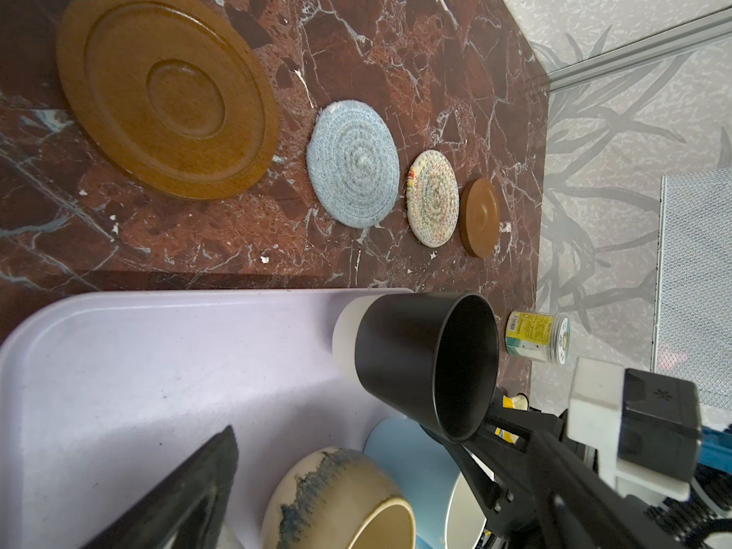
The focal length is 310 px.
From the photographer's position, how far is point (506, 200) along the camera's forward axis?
52.8 cm

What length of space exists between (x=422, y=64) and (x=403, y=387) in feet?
1.093

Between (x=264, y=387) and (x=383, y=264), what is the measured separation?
156mm

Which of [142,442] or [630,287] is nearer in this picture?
[142,442]

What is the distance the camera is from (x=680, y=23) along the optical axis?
0.536 m

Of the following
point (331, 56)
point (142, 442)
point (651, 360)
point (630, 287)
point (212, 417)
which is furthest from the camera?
point (630, 287)

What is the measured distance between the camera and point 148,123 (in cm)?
17.5

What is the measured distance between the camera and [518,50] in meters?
0.530

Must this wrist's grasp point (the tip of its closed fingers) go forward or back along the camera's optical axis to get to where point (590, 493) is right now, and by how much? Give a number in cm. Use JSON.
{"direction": "back", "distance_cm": 2.9}

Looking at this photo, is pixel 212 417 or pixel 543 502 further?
pixel 212 417

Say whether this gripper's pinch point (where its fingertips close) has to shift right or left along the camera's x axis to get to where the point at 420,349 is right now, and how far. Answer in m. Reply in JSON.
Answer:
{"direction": "right", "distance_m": 0.028}

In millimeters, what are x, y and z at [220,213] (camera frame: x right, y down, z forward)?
(-96, -38, 211)

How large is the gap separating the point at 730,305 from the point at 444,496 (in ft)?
2.096

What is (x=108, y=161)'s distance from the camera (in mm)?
171

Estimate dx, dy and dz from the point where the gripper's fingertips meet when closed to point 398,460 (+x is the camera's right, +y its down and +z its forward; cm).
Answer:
(2.5, 10.2, 17.7)

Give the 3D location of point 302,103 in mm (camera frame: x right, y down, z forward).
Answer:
(-50, -127, 248)

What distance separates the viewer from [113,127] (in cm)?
16.4

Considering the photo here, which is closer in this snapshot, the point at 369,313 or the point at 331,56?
the point at 369,313

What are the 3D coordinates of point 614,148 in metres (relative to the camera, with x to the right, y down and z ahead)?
(0.530, -0.250, 0.629)

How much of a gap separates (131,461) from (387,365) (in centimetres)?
15.5

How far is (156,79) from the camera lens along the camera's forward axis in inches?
7.01

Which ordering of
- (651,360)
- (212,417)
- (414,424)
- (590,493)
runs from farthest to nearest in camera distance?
(651,360) → (414,424) → (212,417) → (590,493)

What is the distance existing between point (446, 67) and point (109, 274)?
39.9 cm

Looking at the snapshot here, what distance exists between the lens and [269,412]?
9.40 inches

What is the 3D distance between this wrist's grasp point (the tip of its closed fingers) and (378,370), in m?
0.110

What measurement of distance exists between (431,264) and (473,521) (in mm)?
244

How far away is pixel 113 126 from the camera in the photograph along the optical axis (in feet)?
0.538
